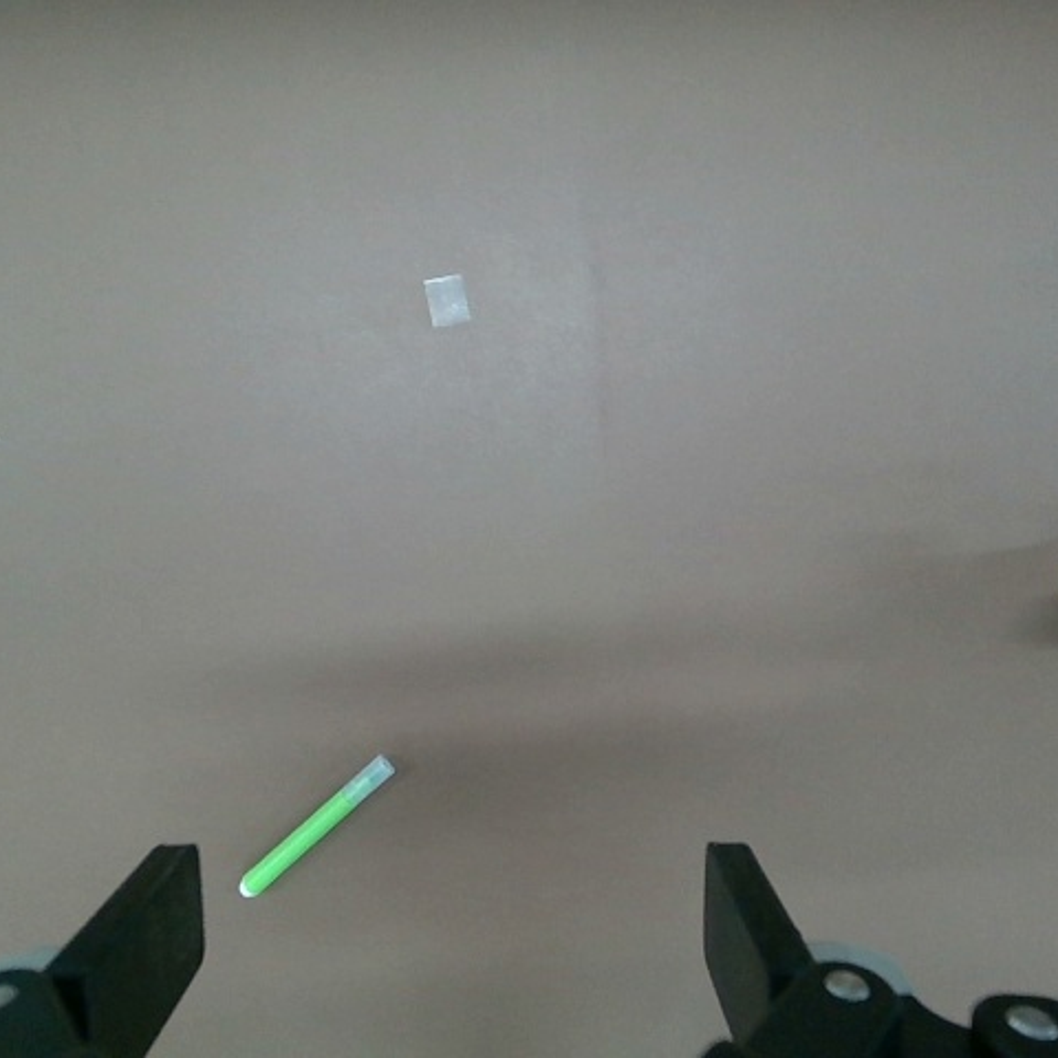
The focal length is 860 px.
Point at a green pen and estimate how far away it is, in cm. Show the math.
Pixel: (342, 803)
Edge pixels: (241, 894), (389, 761)
Apparent size = √((389 − 241)² + (894 − 761)²) = 199 px
Physical size ≈ 13.7 cm
Distance = focal length × physical size / apparent size = 860 × 13.7 / 199 = 59.2 cm
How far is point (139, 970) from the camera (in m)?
0.13
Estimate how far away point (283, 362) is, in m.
0.54
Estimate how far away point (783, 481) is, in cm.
55.3
